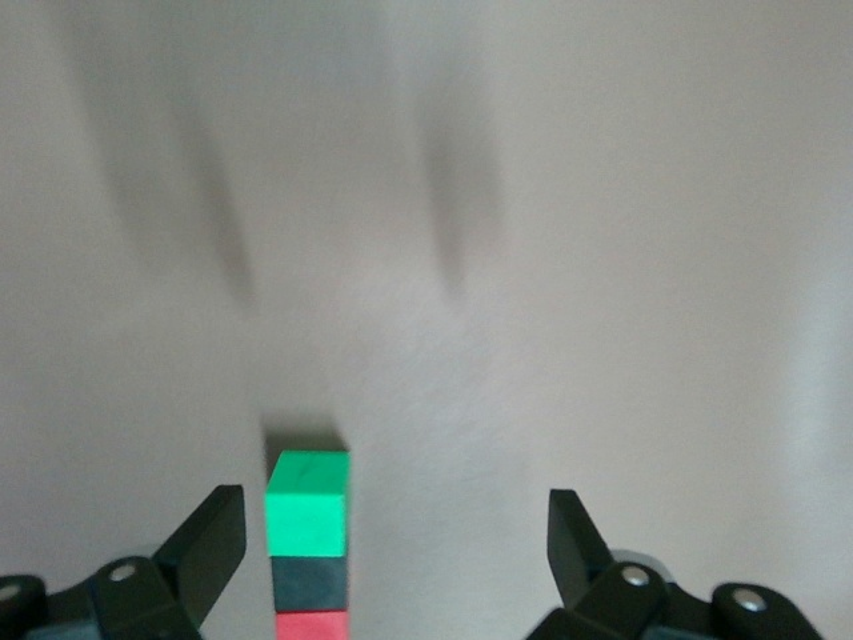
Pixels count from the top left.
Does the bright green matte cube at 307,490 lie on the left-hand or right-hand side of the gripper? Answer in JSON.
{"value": "left"}

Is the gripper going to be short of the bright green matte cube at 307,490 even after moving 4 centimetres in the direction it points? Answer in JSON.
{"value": true}

